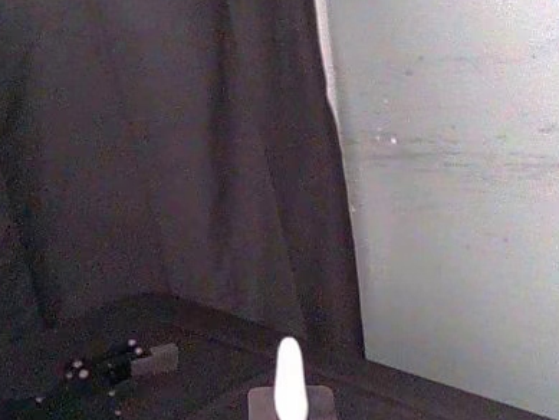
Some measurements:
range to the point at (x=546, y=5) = 66.3 cm
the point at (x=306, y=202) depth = 90.3 cm
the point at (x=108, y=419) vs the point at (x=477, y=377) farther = the point at (x=477, y=377)
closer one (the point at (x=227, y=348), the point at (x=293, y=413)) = the point at (x=293, y=413)
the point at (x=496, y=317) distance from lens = 81.8 cm
